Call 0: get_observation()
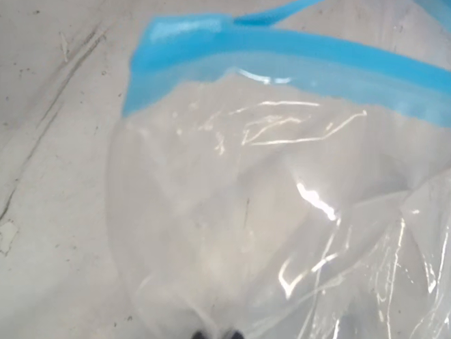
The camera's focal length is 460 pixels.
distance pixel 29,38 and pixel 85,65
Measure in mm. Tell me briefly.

About 21 mm, straight-line.

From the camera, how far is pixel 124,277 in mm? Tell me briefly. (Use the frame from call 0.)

Depth: 188 mm.

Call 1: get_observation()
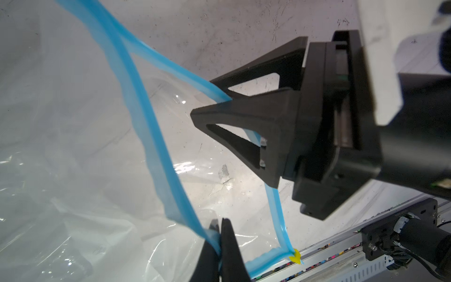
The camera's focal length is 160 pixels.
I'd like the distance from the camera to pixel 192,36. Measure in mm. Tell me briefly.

It's 210 mm away.

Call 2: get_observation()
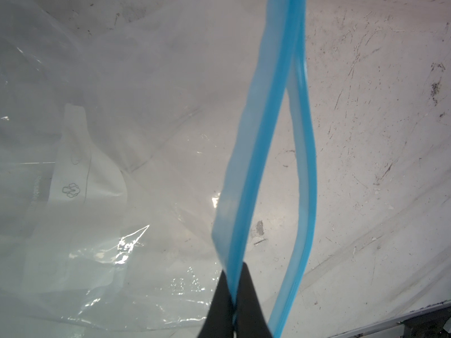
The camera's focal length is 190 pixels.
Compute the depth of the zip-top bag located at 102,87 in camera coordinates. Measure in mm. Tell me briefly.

176 mm, roughly.

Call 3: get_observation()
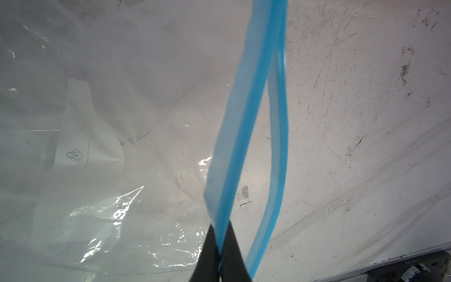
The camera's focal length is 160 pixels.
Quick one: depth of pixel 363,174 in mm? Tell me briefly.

About 252 mm from the camera.

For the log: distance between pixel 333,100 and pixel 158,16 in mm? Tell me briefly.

That's roughly 231 mm.

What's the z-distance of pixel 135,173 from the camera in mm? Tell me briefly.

The camera is 186 mm from pixel 135,173.

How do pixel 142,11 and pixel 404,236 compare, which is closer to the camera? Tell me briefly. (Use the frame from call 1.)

Pixel 142,11 is closer.

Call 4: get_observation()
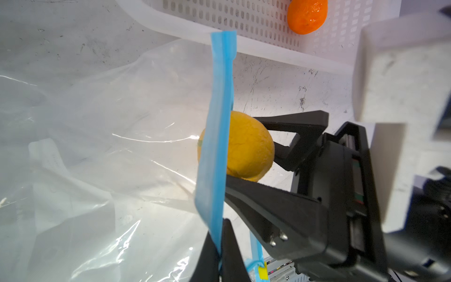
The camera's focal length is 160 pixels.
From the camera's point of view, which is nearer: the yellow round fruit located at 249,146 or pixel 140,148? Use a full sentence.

The yellow round fruit located at 249,146 is closer to the camera.

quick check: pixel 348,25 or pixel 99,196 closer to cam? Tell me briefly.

Pixel 99,196, by the look of it.

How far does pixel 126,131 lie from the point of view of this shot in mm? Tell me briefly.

215 mm from the camera.

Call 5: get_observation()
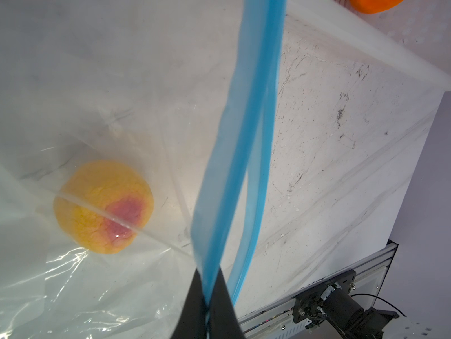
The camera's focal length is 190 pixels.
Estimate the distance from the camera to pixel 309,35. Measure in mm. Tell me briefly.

It's roughly 234 mm from the lens.

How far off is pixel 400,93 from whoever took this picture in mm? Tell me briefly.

It's about 374 mm away.

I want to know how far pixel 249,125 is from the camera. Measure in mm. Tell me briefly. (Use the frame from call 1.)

About 88 mm.

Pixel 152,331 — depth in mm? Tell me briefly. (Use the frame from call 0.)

197 mm.

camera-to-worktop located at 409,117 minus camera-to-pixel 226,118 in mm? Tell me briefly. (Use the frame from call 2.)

My estimate is 32 mm.

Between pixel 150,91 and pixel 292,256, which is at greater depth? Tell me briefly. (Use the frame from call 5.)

The more distant is pixel 292,256.

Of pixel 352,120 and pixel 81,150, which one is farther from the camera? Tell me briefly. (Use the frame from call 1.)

Pixel 81,150 lies farther out.

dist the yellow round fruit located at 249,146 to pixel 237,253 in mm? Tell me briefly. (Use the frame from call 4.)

It's about 63 mm.

